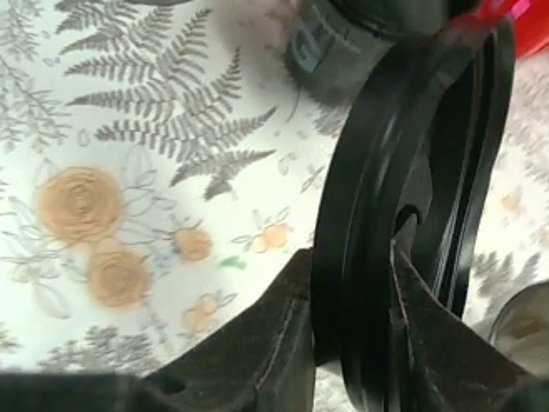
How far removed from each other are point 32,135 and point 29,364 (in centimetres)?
11.1

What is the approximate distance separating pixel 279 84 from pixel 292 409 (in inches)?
11.96

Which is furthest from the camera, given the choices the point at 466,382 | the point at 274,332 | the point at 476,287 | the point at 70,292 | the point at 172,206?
the point at 476,287

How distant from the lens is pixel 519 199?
406 mm

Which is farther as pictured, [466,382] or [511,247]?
[511,247]

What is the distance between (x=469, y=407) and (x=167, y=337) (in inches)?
10.83

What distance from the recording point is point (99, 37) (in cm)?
36.8

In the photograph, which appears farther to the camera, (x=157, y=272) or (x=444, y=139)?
(x=157, y=272)

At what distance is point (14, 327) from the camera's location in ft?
1.019

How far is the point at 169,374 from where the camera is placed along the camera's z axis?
83mm

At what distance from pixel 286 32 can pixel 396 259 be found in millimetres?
293

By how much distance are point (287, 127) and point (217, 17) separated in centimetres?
8.0

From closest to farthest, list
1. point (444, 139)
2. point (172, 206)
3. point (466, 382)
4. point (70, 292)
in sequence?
point (466, 382), point (444, 139), point (70, 292), point (172, 206)

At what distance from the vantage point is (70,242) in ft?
1.078

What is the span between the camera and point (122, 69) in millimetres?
366

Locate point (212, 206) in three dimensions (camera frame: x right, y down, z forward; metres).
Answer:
(-0.032, 0.000, 0.352)

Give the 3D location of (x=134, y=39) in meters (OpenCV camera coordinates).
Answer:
(-0.077, -0.093, 0.373)

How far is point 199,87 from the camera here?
374 millimetres

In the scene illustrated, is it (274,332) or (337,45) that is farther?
(337,45)

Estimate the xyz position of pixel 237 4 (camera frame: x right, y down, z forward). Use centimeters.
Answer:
(-2.2, -12.3, 39.9)

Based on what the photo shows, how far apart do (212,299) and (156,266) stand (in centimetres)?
3.2

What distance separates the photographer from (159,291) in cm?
33.1

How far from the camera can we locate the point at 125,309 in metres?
0.325
